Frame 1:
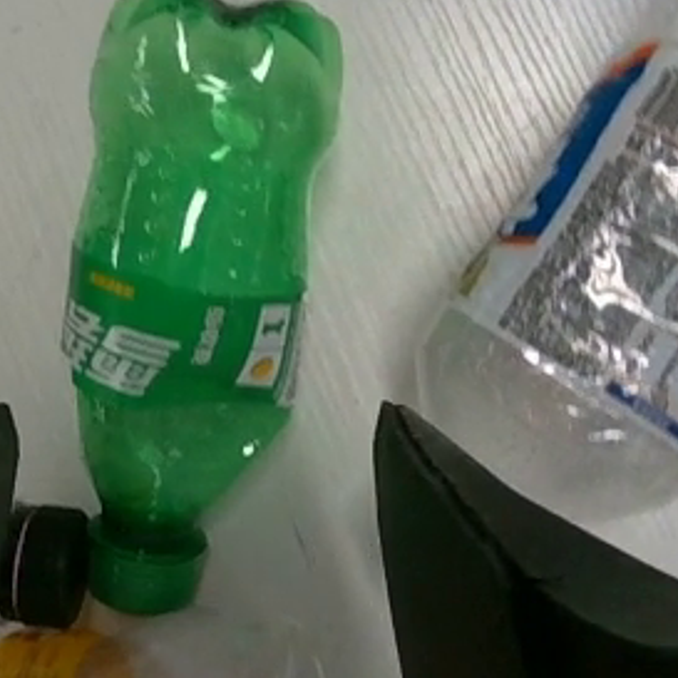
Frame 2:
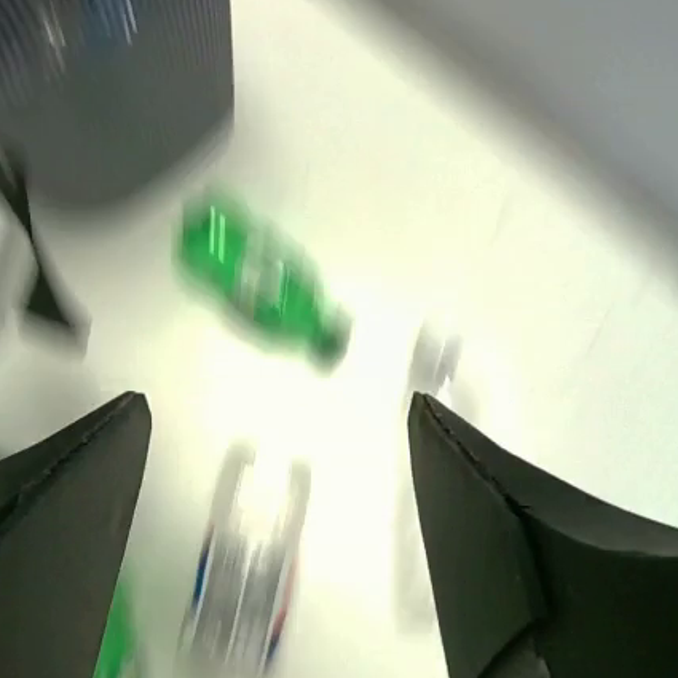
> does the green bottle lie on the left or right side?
left
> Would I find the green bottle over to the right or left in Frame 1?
left
